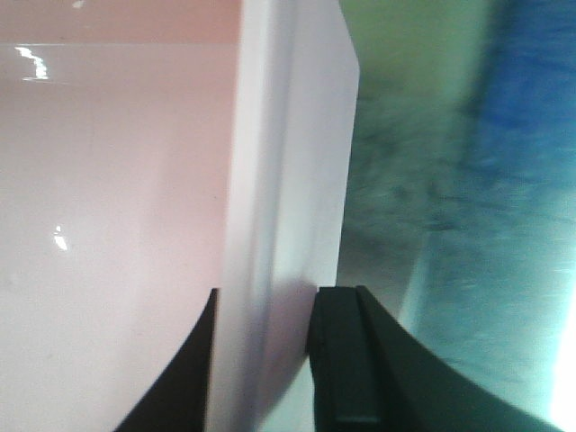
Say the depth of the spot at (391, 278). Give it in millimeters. 258 mm from the camera.
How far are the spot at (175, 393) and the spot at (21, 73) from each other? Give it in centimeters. I'd say 20 cm.
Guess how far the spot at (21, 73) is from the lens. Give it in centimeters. It's roughly 21 cm from the lens.
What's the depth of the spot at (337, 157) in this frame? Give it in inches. Maybe 7 in.
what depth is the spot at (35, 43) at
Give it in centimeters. 21 cm, roughly.
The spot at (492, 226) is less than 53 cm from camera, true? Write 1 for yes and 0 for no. 1
